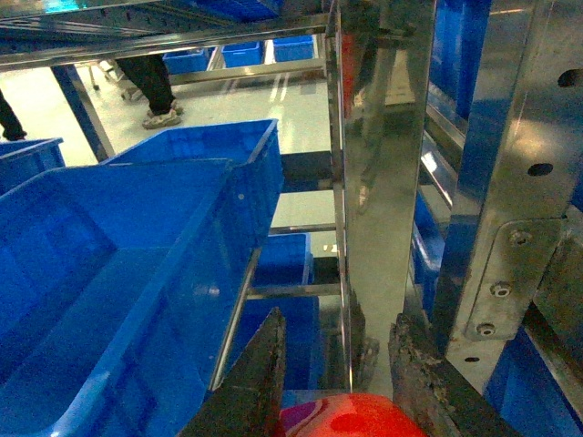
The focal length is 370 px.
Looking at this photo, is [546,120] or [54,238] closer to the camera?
[546,120]

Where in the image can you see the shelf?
[383, 172]

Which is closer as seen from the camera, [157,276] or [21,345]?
[157,276]

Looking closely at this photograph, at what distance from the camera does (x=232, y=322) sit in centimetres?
49.6

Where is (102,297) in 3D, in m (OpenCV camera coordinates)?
(-0.298, 0.108, 0.563)

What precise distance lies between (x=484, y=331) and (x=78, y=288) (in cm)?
57.9

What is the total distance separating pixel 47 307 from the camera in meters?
0.552

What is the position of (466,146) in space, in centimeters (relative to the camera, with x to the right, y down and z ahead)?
(11.9, -5.7, 25.1)

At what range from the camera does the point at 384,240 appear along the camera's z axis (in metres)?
0.206

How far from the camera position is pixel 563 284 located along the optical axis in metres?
0.243

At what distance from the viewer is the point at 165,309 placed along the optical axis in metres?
0.320

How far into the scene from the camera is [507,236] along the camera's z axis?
24.3 cm

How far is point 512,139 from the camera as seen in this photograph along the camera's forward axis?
0.200m

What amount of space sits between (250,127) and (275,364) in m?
0.965

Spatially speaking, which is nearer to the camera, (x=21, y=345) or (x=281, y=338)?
(x=281, y=338)

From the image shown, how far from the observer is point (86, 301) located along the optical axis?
1.828 ft

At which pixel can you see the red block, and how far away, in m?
[351, 416], 0.074 m

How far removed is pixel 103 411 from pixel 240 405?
222mm

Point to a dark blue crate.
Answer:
(109, 264)

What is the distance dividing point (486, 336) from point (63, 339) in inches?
20.41
